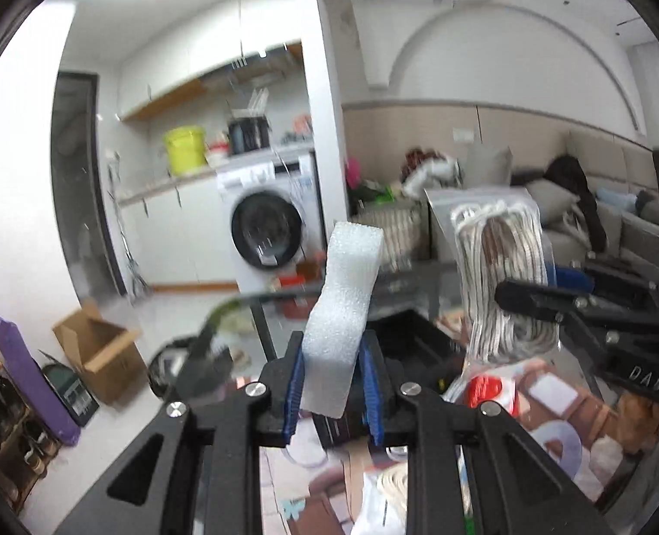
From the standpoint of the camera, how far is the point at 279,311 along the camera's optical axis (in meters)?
0.65

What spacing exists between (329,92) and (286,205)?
66.4 centimetres

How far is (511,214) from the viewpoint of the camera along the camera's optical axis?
101 millimetres

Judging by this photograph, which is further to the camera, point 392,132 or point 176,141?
point 392,132

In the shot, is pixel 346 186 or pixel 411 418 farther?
pixel 346 186

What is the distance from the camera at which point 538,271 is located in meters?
0.10

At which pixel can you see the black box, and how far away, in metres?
(411, 341), 0.341 metres

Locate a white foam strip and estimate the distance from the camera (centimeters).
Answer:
(342, 320), 9.9 centimeters

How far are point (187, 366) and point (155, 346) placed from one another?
3.620 feet

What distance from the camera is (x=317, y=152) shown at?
4.357ft

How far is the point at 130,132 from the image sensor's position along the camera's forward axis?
1.70 m

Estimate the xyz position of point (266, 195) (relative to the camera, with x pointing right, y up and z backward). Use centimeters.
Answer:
(-33.5, 37.8, -134.5)

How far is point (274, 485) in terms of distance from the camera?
188 mm

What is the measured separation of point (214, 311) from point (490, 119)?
6.903 ft

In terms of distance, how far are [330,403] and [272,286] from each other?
4.860ft

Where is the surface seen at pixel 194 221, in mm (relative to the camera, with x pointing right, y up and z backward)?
(-920, 312, -1635)

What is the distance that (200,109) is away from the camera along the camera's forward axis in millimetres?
1800

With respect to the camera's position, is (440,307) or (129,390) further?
(129,390)

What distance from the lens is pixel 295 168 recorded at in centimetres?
133.7
